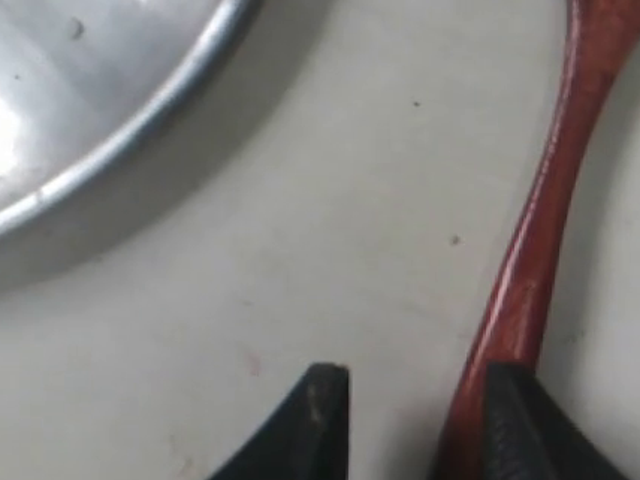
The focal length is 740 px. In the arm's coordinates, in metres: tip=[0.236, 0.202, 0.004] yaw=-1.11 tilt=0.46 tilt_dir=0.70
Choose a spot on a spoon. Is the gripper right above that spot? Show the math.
Spoon: pixel (560, 199)
Spot straight below the gripper: (430, 400)
Error right in the image ≈ 0.023 m
Error up in the image ≈ 0.037 m
Image right, in the arm's axes = (cos(yaw), sin(yaw)) = (cos(-1.11), sin(-1.11)) = (0.445, -0.896)
Image up, in the arm's axes = (-sin(yaw), cos(yaw)) = (0.896, 0.445)
Move = error right × image right + error up × image up = 0.023 × (0.445, -0.896) + 0.037 × (0.896, 0.445) = (0.043, -0.004) m
New position = tip + move = (0.236, 0.202) + (0.043, -0.004) = (0.279, 0.198) m
Distance to move = √(0.043² + (-0.004)²) = 0.043 m
Lined up (within 0.02 m)? 0.043 ≥ 0.02, so no
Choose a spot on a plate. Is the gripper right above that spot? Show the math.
Plate: pixel (99, 72)
Spot straight below the gripper: (430, 400)
Error right in the image ≈ -0.062 m
Error up in the image ≈ 0.060 m
Image right, in the arm's axes = (cos(yaw), sin(yaw)) = (cos(-1.11), sin(-1.11)) = (0.445, -0.896)
Image up, in the arm's axes = (-sin(yaw), cos(yaw)) = (0.896, 0.445)
Move = error right × image right + error up × image up = -0.062 × (0.445, -0.896) + 0.060 × (0.896, 0.445) = (0.026, 0.082) m
New position = tip + move = (0.236, 0.202) + (0.026, 0.082) = (0.262, 0.284) m
Distance to move = √(0.026² + 0.082²) = 0.086 m
Lined up (within 0.02 m)? 0.086 ≥ 0.02, so no
